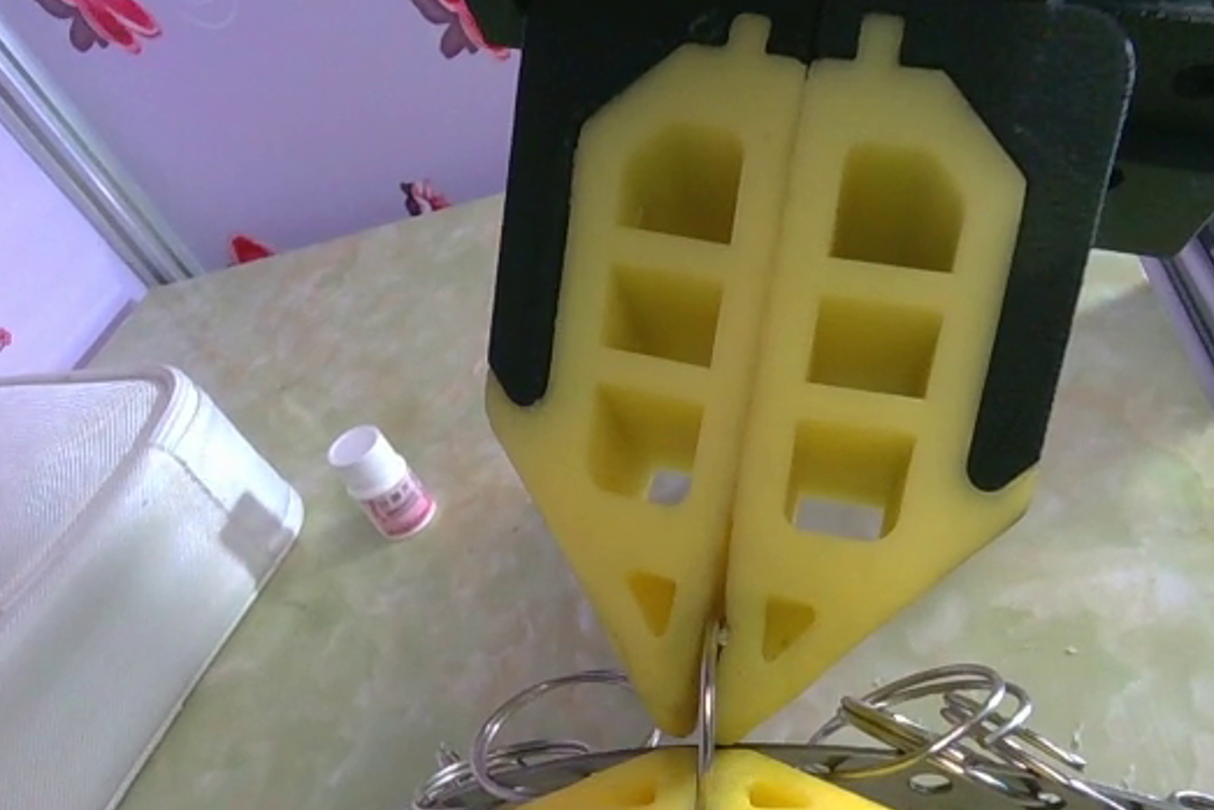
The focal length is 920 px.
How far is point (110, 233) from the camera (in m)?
0.743
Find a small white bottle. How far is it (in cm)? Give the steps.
Location: (384, 476)
Endpoints: (343, 432), (418, 532)
Apparent size = √((418 - 343)² + (532 - 432)²) = 125 px
Actual size ≈ 5.7 cm
Depth = focal length · actual size / apparent size = 920 · 5.7 / 125 = 42.0 cm
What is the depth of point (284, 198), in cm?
74.6
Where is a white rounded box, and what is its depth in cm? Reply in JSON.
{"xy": [66, 597], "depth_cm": 34.4}
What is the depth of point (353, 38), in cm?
64.8
